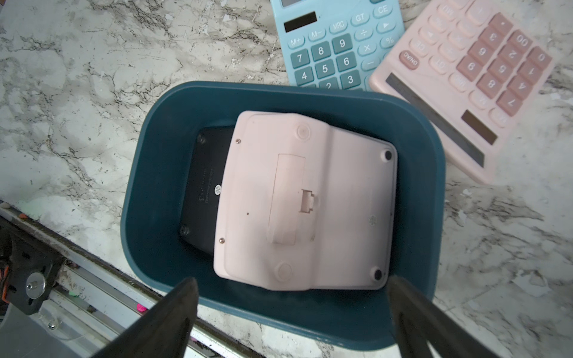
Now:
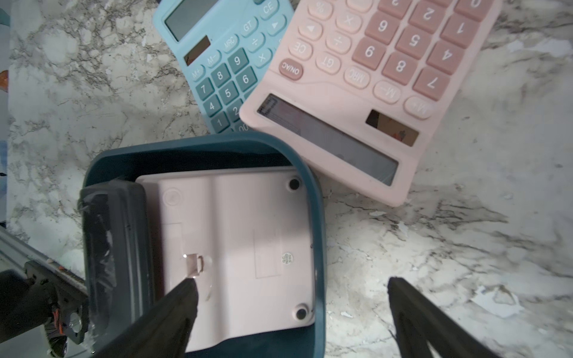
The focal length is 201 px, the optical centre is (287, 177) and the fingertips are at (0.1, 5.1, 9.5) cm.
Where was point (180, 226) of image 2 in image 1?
[303, 161]
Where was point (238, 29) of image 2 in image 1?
[349, 17]
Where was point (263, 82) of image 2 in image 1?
[385, 63]
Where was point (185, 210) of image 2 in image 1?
[310, 148]
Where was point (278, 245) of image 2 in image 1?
[368, 205]
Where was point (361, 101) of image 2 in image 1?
[459, 101]
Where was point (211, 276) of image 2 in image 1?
[317, 217]
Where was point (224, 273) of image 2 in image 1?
[324, 219]
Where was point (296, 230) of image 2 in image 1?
[383, 196]
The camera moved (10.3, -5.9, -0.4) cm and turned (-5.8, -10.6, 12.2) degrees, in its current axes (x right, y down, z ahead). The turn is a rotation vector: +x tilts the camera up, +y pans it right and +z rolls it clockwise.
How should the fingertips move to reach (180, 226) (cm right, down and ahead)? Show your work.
Match in image 1: (303, 161)
Lens distortion: small
Without the rotation = (303, 161) rotated by (5.8, 10.6, -12.2) degrees = (335, 132)
Parallax in x = 335 - 180 = 155 px
Pixels from centre = 335 - 287 = 48 px
Depth = (focal length * move right - pixels from centre * move ahead) / parallax = (201 * 10.3 - 48 * (-0.4)) / 155 = (2070.3 - (-19.2)) / 155 = 2089.5 / 155 = 13.5 cm
Right of the camera ~ -7.3 cm
Down from the camera ~ 3.1 cm
From the fingertips = (right, down, depth) - fingertips = (-7.3, 3.1, 13.5) - (0.1, 5.1, 9.5) = (-7.4, -2.0, 4.0) cm
Between the fingers? no
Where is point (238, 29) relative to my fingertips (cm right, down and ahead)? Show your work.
Match in image 1: (349, 17)
Lens distortion: small
Without the rotation = (349, 17) rotated by (5.8, 10.6, -12.2) degrees = (356, -48)
Parallax in x = 356 - 238 = 118 px
Pixels from centre = 356 - 287 = 69 px
Depth = (focal length * move right - pixels from centre * move ahead) / parallax = (201 * 10.3 - 69 * (-0.4)) / 118 = (2070.3 - (-27.6)) / 118 = 2097.9 / 118 = 17.8 cm
Right of the camera ~ -4.5 cm
Down from the camera ~ -12.3 cm
From the fingertips = (right, down, depth) - fingertips = (-4.5, -12.3, 17.8) - (0.1, 5.1, 9.5) = (-4.6, -17.4, 8.3) cm
Between the fingers? no
